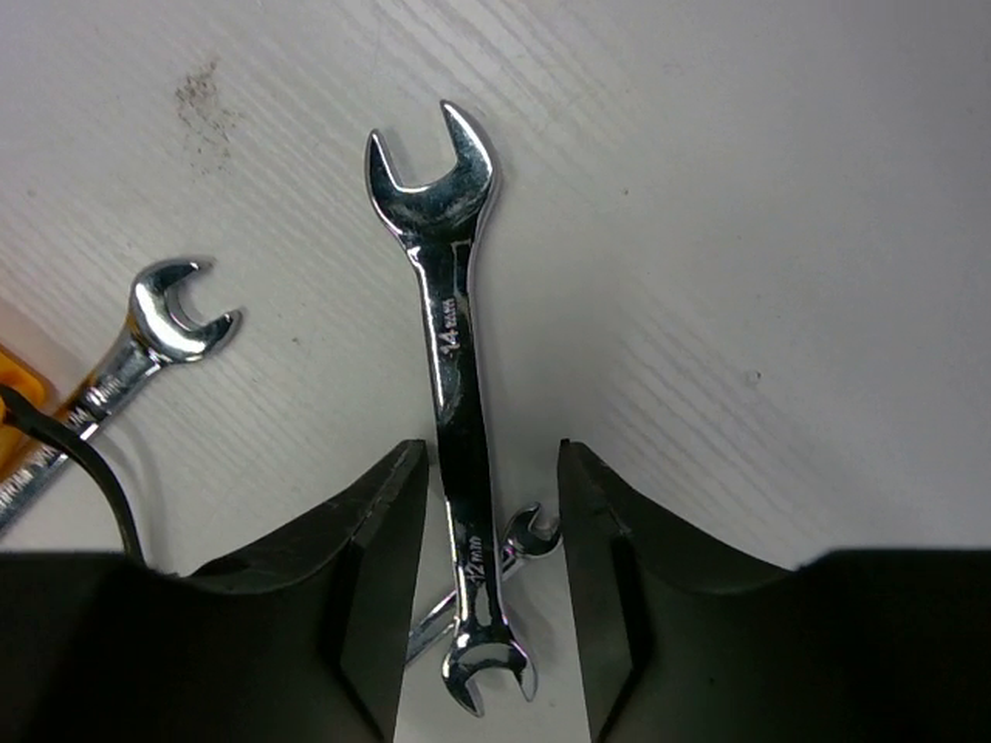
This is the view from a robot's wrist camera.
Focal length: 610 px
| distance from fingertips to the large wrench at column 435, row 220 | 0.06 meters. |
| side offset the silver wrench at column 528, row 542 | Right: 0.01 meters. |
